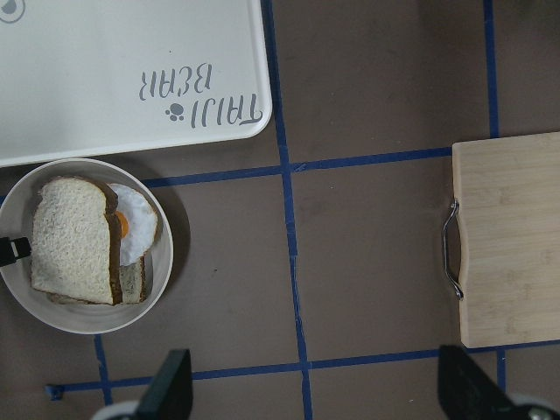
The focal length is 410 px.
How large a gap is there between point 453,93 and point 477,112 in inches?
1.35

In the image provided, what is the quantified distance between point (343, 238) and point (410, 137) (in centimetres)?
13.6

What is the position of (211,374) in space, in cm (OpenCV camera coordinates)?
(-8.6, 20.0, 49.4)

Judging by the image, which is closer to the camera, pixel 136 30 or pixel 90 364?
pixel 136 30

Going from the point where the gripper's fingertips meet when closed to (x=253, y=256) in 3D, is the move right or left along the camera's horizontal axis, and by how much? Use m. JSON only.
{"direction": "left", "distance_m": 0.045}

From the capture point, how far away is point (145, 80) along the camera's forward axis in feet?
1.467

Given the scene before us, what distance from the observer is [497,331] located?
1.536 feet

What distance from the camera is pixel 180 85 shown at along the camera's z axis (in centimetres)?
44.8

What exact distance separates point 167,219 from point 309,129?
7.53 inches

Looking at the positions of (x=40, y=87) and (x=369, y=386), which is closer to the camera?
(x=40, y=87)

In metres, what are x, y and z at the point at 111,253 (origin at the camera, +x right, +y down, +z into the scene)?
(-0.175, 0.045, 0.419)

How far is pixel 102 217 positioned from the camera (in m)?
0.412

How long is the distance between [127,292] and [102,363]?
0.108m

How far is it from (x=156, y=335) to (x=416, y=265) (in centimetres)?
32.0

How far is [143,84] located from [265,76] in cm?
13.6

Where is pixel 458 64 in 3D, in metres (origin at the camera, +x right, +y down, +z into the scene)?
(0.194, -0.160, 0.445)

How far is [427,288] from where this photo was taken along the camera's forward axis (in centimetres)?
47.8

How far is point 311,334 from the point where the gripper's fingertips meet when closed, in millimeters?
340

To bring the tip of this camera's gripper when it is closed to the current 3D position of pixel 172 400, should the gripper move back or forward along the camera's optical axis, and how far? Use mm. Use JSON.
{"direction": "back", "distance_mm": 39}

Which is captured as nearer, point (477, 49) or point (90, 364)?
point (477, 49)

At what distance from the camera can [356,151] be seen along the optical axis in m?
0.458

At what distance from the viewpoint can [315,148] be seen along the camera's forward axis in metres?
0.458

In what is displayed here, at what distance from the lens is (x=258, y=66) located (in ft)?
1.455

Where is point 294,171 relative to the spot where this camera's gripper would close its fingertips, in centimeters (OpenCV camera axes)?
(0.3, -10.1, 30.1)

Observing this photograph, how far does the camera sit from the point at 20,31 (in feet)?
1.447
